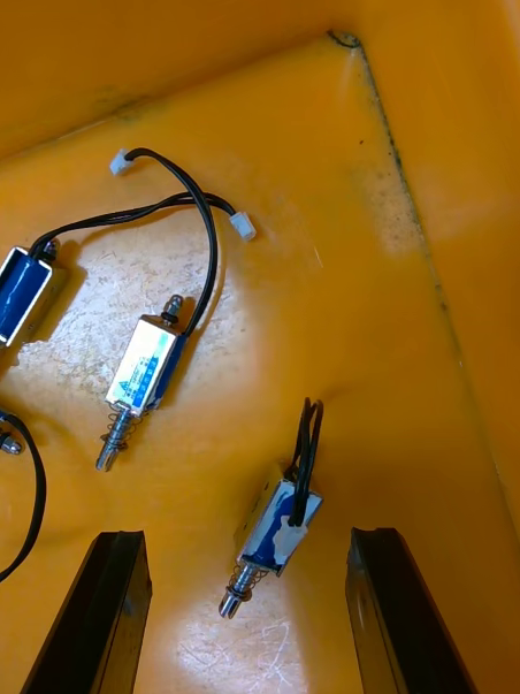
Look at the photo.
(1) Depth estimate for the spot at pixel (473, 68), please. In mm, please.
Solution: Somewhere near 93 millimeters.
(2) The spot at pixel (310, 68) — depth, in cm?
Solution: Depth: 14.3 centimeters.
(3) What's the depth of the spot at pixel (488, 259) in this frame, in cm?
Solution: That's 11.3 centimeters.
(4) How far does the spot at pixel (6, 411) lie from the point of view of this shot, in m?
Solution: About 0.159 meters from the camera.
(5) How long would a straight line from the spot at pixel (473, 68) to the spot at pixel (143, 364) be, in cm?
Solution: Approximately 11.3 centimeters.
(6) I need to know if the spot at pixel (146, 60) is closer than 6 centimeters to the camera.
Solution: Nope
